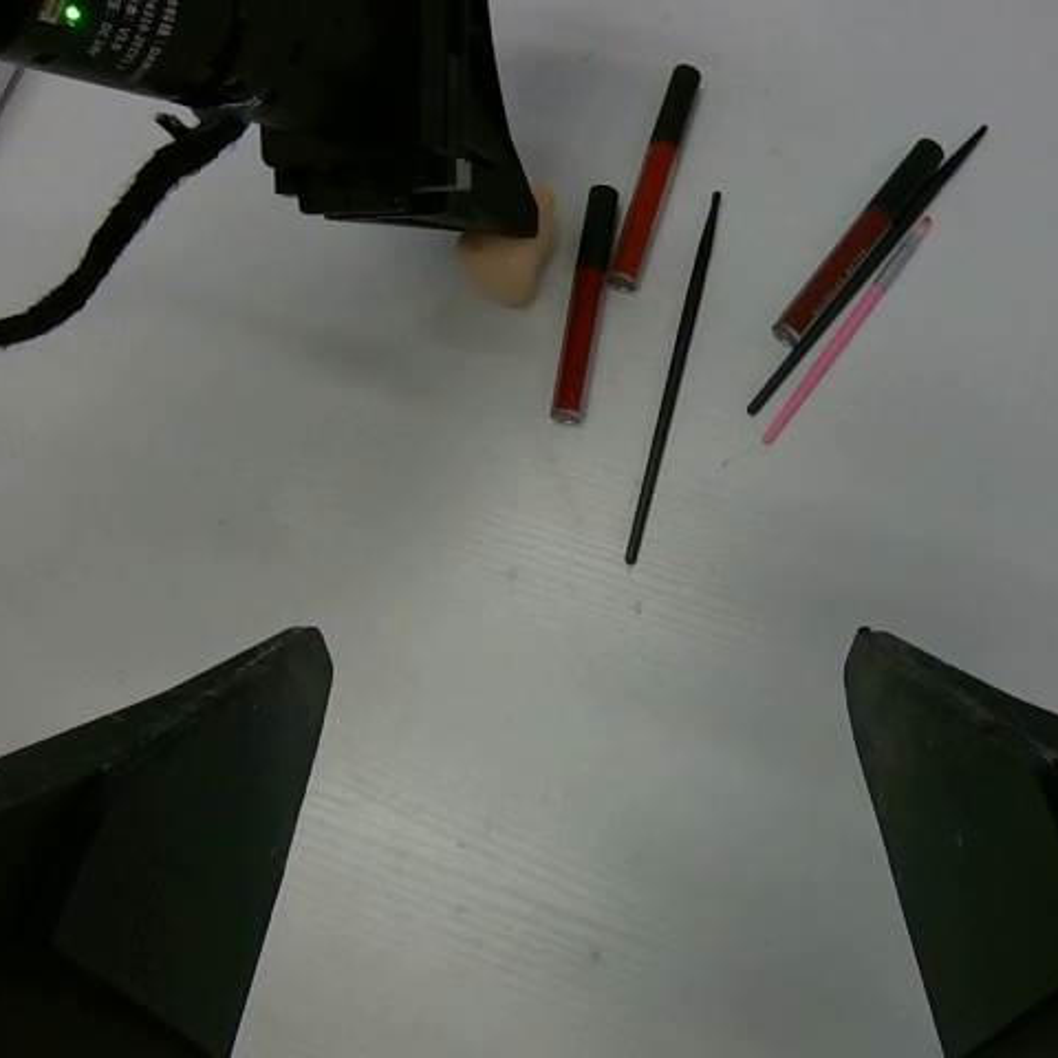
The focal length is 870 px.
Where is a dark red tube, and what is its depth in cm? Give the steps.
Location: (600, 219)
Endpoints: (566, 425), (605, 185)
Apparent span = sqrt((605 - 566)**2 + (425 - 185)**2) = 243 px
Real span ~ 10.3 cm
Distance from the camera = focal length * real span / apparent span = 870 * 10.3 / 243 = 36.9 cm
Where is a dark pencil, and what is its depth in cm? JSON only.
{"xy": [708, 236], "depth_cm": 36.5}
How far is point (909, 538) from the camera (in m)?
0.34
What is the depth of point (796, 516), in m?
0.34
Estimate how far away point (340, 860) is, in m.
0.34
